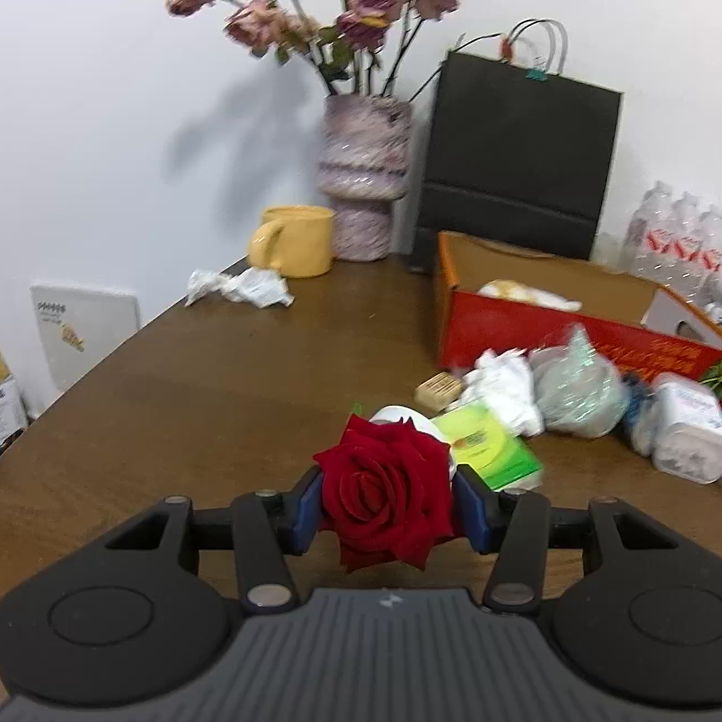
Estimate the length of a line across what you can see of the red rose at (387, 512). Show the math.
Actual size ≈ 4.5 cm
Edge pixels: (379, 423), (392, 561)
Apparent size = √((392 - 379)² + (561 - 423)²) = 139 px
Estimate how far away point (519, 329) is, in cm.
31.2
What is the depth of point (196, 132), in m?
0.606
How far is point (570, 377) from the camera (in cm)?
26.1
